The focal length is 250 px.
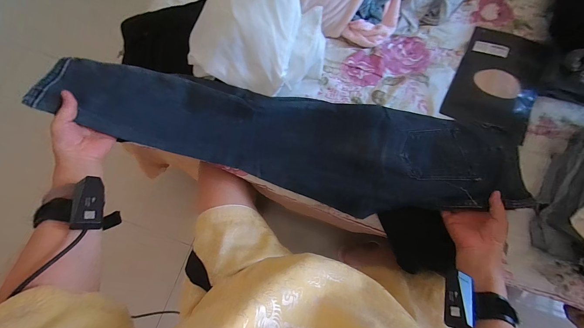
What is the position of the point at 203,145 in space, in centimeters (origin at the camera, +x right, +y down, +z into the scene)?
(-17.5, -3.7, 50.2)

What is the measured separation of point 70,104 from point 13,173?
1.354 m

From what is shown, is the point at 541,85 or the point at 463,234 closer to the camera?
the point at 463,234

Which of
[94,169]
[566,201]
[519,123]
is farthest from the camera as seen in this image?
[519,123]

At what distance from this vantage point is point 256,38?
0.443m

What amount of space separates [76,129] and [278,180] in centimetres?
34.9

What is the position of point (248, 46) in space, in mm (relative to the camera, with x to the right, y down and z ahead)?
(-78, -210, 450)

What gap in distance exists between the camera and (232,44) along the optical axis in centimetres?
45.2

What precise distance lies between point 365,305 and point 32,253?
1.280 ft

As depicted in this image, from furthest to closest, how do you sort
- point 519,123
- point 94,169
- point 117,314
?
point 519,123 → point 94,169 → point 117,314

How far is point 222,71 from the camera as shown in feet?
1.545

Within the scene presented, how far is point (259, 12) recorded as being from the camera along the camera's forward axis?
43.5 cm

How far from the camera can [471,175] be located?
457 millimetres

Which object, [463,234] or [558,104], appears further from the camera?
[558,104]

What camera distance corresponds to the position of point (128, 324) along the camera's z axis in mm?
269

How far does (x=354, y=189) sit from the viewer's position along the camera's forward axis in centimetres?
48.7

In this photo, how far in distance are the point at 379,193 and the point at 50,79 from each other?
597mm

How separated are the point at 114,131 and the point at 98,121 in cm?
2.7

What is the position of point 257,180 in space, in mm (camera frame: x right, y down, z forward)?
(-74, 35, 549)

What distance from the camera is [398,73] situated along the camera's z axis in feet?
1.925

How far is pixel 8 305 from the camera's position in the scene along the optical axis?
246 millimetres

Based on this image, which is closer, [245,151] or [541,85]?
[245,151]

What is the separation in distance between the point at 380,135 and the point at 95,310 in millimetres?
498
